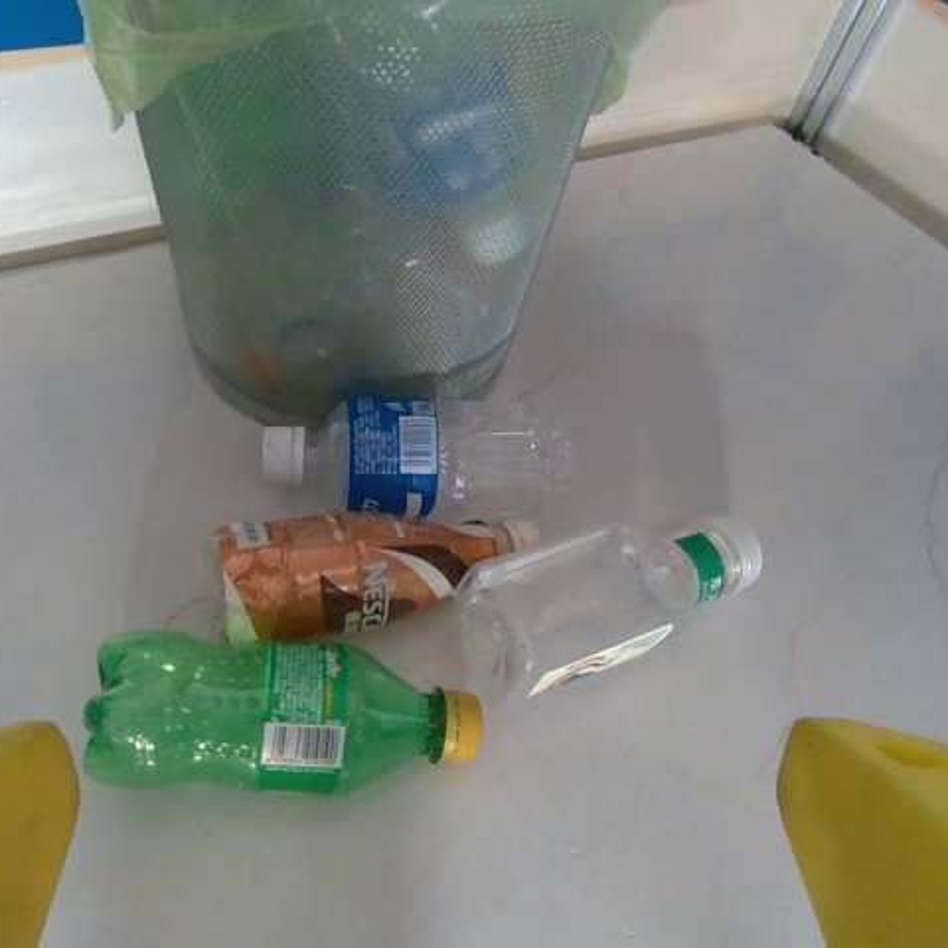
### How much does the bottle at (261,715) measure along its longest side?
Somewhere around 15.8 cm.

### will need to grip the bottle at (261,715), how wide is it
Just about 5.6 cm.

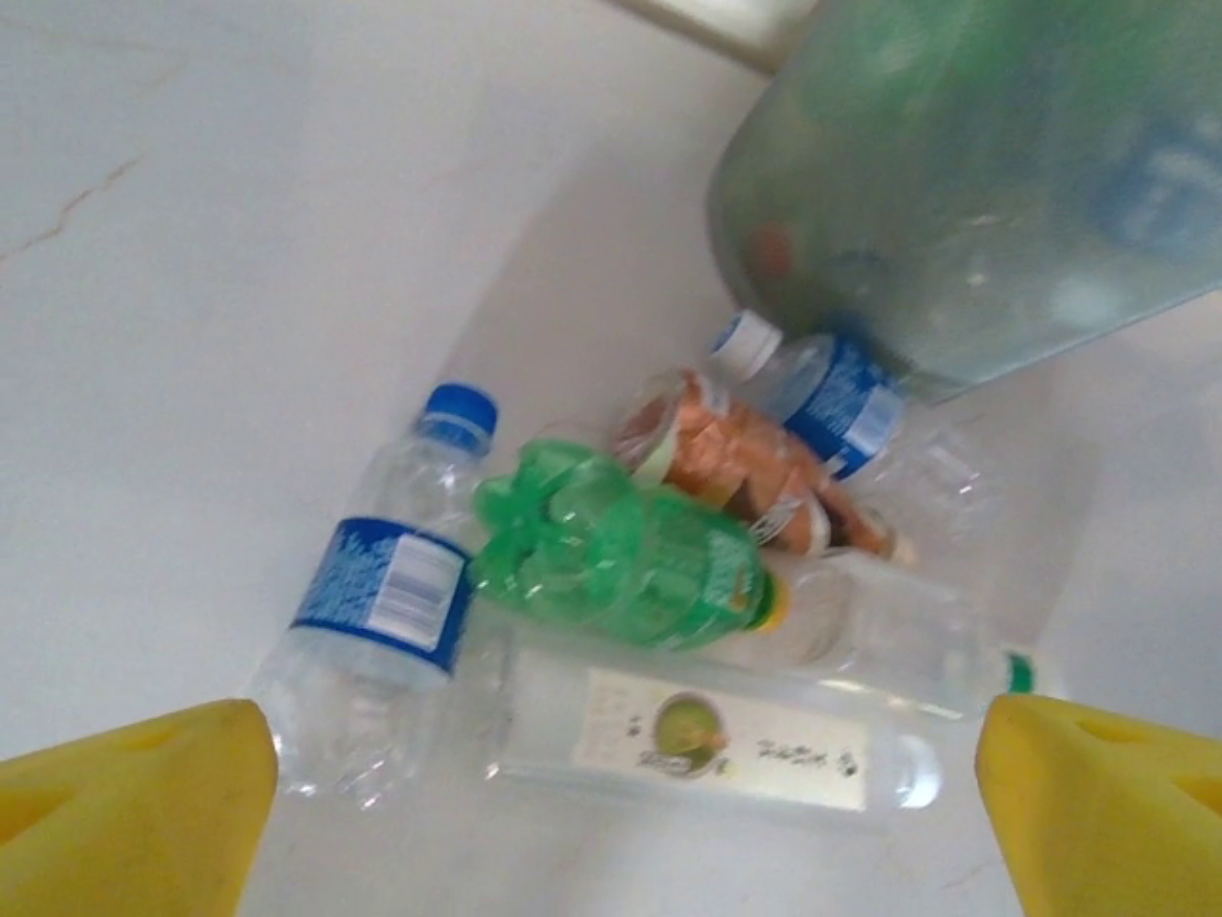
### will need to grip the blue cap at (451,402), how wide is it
Just about 2.9 cm.

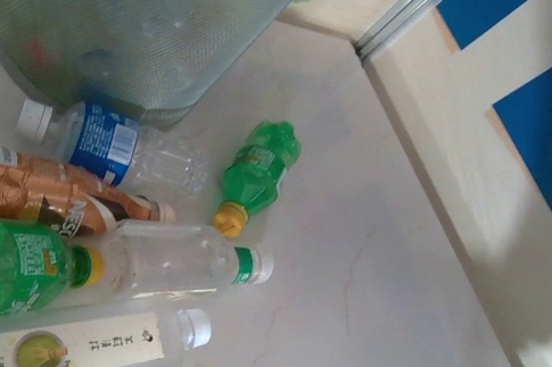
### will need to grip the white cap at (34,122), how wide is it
Just about 2.1 cm.

